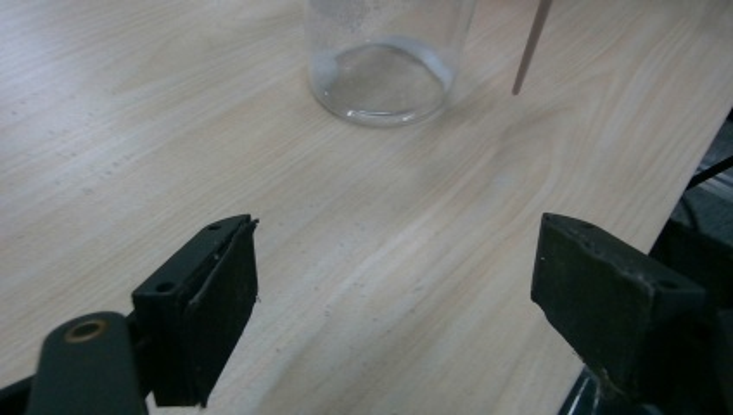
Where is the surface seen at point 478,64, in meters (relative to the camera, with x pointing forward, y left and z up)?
(0.232, -0.069, 0.089)

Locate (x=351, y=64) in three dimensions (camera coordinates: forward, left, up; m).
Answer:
(0.179, 0.007, 0.068)

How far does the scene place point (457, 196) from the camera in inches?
6.77

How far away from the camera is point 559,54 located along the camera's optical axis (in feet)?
0.806

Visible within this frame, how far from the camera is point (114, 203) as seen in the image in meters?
0.156

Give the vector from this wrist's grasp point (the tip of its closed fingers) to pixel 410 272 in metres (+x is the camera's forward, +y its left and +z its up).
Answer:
(0.035, -0.008, -0.018)

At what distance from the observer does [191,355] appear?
0.061 meters

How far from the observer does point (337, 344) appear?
13.0 centimetres

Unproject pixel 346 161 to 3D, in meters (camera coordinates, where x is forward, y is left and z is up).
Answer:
(0.179, 0.010, 0.022)

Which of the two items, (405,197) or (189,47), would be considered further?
(189,47)

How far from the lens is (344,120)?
196 millimetres

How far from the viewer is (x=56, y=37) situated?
0.218 metres

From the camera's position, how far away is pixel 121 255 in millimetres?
143

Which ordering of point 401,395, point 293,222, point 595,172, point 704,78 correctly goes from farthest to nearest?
point 704,78
point 595,172
point 293,222
point 401,395

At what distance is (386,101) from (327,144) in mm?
38

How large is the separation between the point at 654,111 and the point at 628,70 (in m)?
0.040

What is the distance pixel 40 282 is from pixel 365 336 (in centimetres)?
11.9

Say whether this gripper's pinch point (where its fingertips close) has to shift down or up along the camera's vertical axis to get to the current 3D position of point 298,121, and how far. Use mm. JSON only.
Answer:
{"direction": "up", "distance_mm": 51}

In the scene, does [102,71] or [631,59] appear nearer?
[102,71]

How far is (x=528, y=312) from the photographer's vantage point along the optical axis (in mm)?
142

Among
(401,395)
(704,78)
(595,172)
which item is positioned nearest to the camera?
(401,395)

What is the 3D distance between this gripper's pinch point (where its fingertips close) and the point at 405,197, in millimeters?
58

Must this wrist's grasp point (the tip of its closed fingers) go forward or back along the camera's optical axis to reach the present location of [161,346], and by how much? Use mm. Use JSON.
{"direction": "back", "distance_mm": 53}

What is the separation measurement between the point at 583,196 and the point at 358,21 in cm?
13.2

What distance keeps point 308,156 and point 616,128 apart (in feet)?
0.560

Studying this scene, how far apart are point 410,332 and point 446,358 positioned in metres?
0.015

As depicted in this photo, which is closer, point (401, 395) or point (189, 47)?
point (401, 395)
